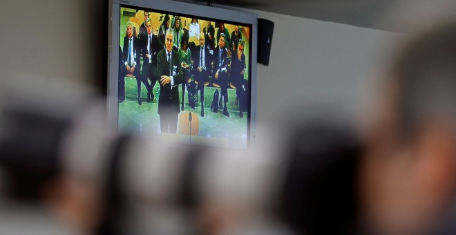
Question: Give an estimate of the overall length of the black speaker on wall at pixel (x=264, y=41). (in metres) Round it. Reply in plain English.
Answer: In real life, the black speaker on wall at pixel (x=264, y=41) is about 0.22 metres long.

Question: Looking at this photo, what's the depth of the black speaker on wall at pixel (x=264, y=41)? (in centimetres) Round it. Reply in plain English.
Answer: The distance from the camera to the black speaker on wall at pixel (x=264, y=41) is 478 centimetres.

